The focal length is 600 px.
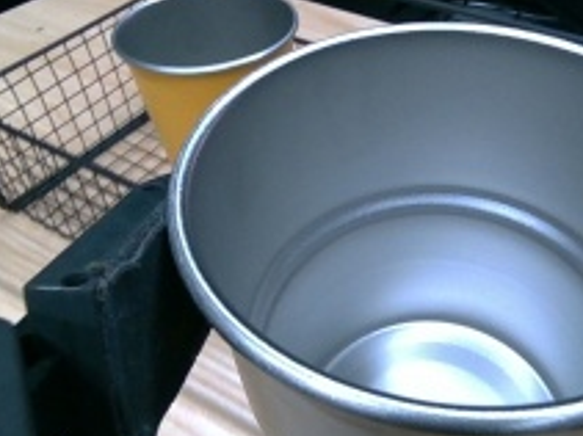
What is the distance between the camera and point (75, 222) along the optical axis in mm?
365

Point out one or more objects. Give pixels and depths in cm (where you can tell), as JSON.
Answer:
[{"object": "wire basket", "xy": [42, 125]}, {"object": "silver metal cup", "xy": [465, 269], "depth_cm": 12.4}, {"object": "orange cup", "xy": [197, 62]}]

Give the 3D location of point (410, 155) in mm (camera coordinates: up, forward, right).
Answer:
(12, 113, 23)

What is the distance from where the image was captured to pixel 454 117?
0.351 feet

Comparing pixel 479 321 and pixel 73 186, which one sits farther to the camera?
pixel 73 186

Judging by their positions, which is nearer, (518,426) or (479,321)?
(518,426)

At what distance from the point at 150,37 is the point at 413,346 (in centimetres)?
24.1

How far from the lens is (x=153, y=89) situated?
0.275 meters

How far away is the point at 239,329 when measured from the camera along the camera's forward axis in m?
0.060

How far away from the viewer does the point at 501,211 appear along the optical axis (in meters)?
0.114

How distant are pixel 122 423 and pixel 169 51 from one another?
0.281 m

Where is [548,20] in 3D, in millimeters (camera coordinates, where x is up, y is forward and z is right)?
(619, 1748, 801)

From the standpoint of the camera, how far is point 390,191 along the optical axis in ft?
0.385

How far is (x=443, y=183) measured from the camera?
0.116m

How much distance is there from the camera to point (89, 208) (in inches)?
14.67

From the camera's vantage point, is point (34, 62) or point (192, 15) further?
point (34, 62)

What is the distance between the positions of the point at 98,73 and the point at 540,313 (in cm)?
43.5

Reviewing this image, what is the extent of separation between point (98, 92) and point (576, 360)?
0.422m
